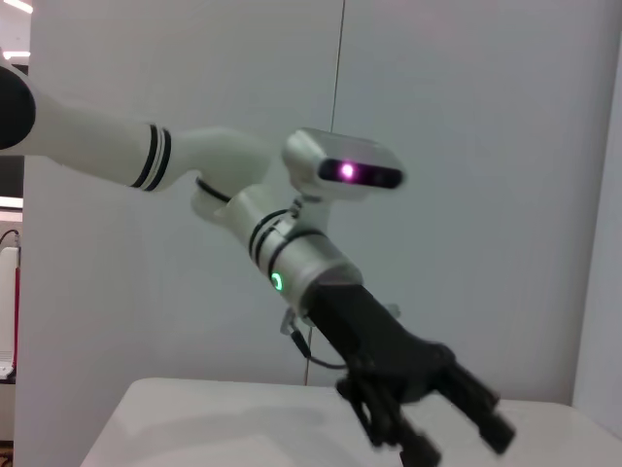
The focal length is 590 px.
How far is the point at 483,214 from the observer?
31.19 inches

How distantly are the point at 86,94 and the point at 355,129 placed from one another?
34.3 cm

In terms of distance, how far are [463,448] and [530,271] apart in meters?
0.274

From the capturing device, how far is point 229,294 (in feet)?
2.606

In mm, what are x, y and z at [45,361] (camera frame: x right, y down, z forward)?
(-366, 168, 797)

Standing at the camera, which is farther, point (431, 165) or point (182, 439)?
point (431, 165)

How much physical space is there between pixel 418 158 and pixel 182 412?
16.91 inches

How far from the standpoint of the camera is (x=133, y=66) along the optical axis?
29.37 inches

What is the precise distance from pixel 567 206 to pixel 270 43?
0.445 metres

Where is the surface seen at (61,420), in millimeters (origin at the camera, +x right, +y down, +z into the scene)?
(-349, 252, 810)

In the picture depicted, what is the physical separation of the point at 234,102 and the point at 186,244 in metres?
0.197

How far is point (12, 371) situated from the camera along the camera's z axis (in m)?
2.110

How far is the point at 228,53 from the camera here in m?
0.748

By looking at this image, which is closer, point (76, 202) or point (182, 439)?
point (182, 439)

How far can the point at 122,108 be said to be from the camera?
0.753 metres

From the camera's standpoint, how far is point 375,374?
0.383m

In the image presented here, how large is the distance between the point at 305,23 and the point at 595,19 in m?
0.372

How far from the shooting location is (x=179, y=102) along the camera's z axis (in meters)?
0.755

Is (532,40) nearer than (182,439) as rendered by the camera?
No

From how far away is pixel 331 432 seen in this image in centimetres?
65.5

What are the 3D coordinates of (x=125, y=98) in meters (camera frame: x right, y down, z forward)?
(-0.243, -0.174, 0.751)
